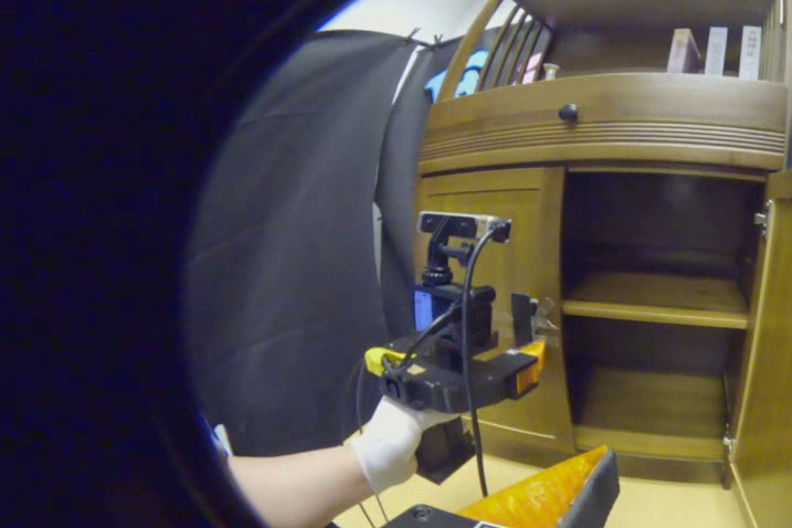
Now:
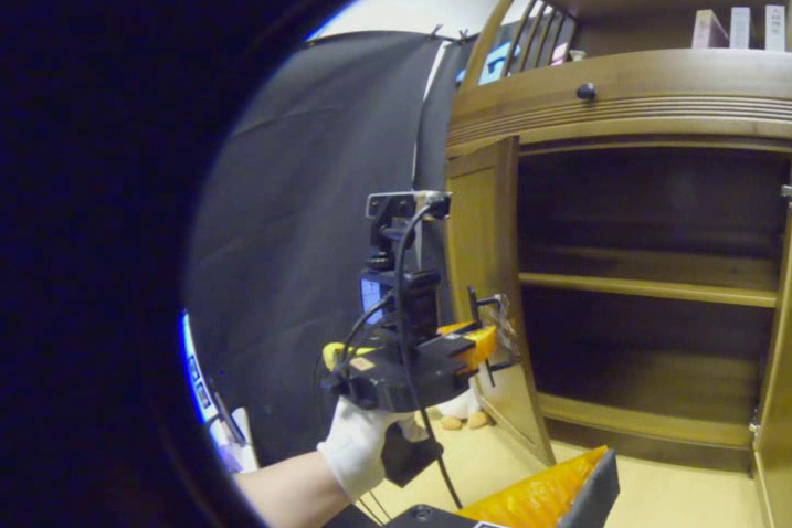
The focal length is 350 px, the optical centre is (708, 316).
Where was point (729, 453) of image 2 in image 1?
[703, 466]
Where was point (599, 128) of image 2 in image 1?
[580, 151]
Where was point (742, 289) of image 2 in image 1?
[715, 312]
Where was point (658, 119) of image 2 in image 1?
[639, 145]
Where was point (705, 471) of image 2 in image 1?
[680, 484]
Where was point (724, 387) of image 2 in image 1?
[694, 404]
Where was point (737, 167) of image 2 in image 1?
[703, 188]
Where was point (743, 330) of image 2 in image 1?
[713, 350]
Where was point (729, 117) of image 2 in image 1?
[708, 146]
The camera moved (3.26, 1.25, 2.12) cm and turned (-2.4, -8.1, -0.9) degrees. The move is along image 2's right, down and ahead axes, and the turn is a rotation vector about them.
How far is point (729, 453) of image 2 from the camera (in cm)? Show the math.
Match in image 1: (703, 466)
Lens distortion: too large to triangulate
Depth ≈ 64.2 cm
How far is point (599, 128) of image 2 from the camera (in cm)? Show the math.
Match in image 1: (580, 151)
Lens distortion: too large to triangulate
Depth ≈ 37.5 cm
